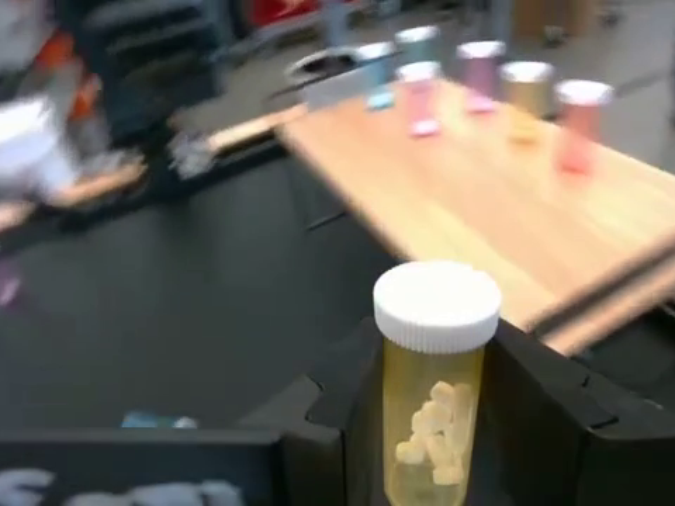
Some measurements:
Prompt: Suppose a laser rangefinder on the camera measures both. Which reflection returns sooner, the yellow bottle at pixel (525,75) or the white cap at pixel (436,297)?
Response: The white cap

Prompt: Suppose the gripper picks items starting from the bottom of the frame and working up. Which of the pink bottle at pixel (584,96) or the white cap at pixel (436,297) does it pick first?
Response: The white cap

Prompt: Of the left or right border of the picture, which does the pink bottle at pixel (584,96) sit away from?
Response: Left

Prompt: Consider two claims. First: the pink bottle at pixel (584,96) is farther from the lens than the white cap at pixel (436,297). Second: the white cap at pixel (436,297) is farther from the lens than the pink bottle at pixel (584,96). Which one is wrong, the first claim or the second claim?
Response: The second claim

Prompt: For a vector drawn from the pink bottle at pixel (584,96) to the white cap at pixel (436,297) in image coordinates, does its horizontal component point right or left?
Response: Left

